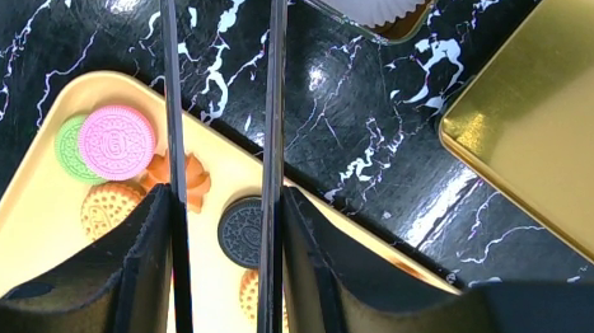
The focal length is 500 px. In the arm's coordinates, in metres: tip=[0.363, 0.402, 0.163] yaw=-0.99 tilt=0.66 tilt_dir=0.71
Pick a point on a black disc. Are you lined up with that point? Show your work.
Black disc: at (241, 221)
Spot straight below the gripper: (254, 108)
Offset right in the image: about -0.007 m
Offset up in the image: about -0.067 m
Image right, in the arm's axes = (cos(yaw), sin(yaw)) = (cos(-0.99), sin(-0.99)) = (0.549, -0.836)
Image up, in the arm's axes = (-sin(yaw), cos(yaw)) = (0.836, 0.549)
Move = offset right * image right + offset up * image up = -0.007 * (0.549, -0.836) + (-0.067) * (0.836, 0.549) = (-0.060, -0.031) m
Goal = tip + move = (0.363, 0.402) + (-0.060, -0.031) = (0.303, 0.371) m
Distance to move = sqrt((-0.060)^2 + (-0.031)^2) = 0.068 m
Lined up (within 0.02 m)? 0.068 >= 0.02, so no
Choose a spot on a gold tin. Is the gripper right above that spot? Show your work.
Gold tin: at (542, 125)
Spot straight below the gripper: (254, 108)
Offset right in the image: about 0.165 m
Offset up in the image: about -0.008 m
Image right, in the arm's axes = (cos(yaw), sin(yaw)) = (cos(-0.99), sin(-0.99)) = (0.549, -0.836)
Image up, in the arm's axes = (-sin(yaw), cos(yaw)) = (0.836, 0.549)
Move = offset right * image right + offset up * image up = 0.165 * (0.549, -0.836) + (-0.008) * (0.836, 0.549) = (0.084, -0.142) m
Goal = tip + move = (0.363, 0.402) + (0.084, -0.142) = (0.447, 0.260) m
Distance to move = sqrt(0.084^2 + (-0.142)^2) = 0.165 m
Lined up (within 0.02 m)? 0.165 >= 0.02, so no
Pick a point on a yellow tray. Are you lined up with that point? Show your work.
Yellow tray: at (33, 230)
Spot straight below the gripper: (254, 108)
Offset right in the image: about -0.144 m
Offset up in the image: about -0.083 m
Image right, in the arm's axes = (cos(yaw), sin(yaw)) = (cos(-0.99), sin(-0.99)) = (0.549, -0.836)
Image up, in the arm's axes = (-sin(yaw), cos(yaw)) = (0.836, 0.549)
Move = offset right * image right + offset up * image up = -0.144 * (0.549, -0.836) + (-0.083) * (0.836, 0.549) = (-0.148, 0.075) m
Goal = tip + move = (0.363, 0.402) + (-0.148, 0.075) = (0.215, 0.477) m
Distance to move = sqrt((-0.148)^2 + 0.075^2) = 0.166 m
Lined up (within 0.02 m)? 0.166 >= 0.02, so no
